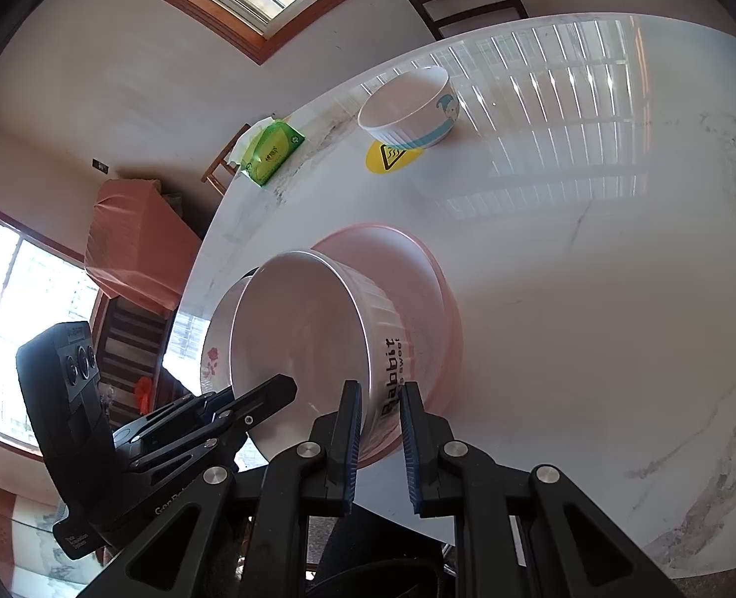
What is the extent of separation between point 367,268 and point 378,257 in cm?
1.1

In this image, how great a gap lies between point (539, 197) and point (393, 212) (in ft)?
0.474

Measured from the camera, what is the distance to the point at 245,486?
0.064m

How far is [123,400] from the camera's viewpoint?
6.782 feet

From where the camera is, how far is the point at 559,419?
14.6 cm

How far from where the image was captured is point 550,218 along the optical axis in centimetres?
19.7

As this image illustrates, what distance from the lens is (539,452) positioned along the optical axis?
0.146 metres

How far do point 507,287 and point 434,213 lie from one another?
0.337 ft

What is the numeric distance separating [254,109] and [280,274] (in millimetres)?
1528

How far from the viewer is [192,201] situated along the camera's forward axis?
7.095ft

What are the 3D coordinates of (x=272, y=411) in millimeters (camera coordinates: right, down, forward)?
(-54, 63, 159)

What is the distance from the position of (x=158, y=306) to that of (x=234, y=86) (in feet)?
6.169

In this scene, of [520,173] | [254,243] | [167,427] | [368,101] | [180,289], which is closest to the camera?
[167,427]

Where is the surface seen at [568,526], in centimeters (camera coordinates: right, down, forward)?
(4.3, 4.9, 4.2)

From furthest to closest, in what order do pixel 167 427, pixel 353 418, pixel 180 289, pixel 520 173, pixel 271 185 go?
pixel 180 289, pixel 271 185, pixel 520 173, pixel 167 427, pixel 353 418

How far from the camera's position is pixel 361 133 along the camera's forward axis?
41.2 cm

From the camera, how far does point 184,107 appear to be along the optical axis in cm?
121.2

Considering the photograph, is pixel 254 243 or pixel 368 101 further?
pixel 254 243

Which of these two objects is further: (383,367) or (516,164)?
(516,164)

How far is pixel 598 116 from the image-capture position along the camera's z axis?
0.188 metres

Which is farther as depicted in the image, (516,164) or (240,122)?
(240,122)

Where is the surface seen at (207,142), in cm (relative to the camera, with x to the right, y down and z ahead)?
(-97.3, -95.7, 149.2)

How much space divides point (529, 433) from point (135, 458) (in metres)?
0.235
